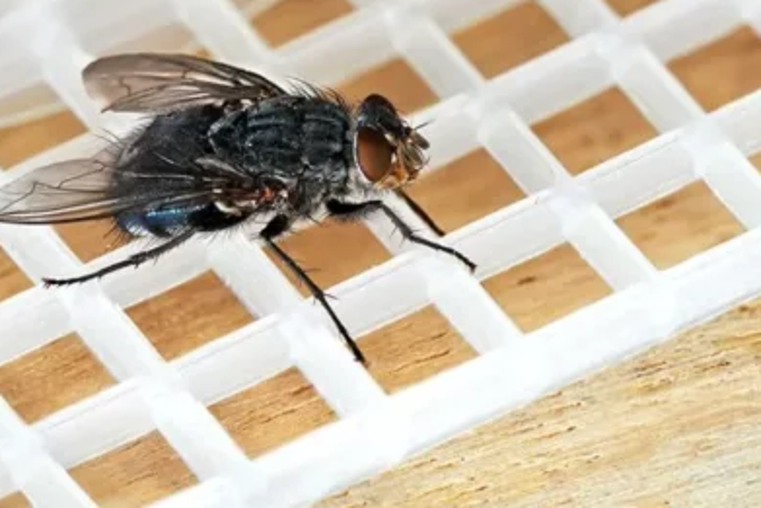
Is it more than 7cm from the camera to pixel 668,199? (yes/no) -> yes
distance camera the fly
Measure in cm. Answer in a sentence. -> It's roughly 9.2cm from the lens.
Find the depth of pixel 0,24. Measure in cm. Tell me briefly. -> Close to 9.8cm.
Depth to pixel 172,306, please. Measure in cm. Tell me briefly. -> Somewhere near 9.5cm.
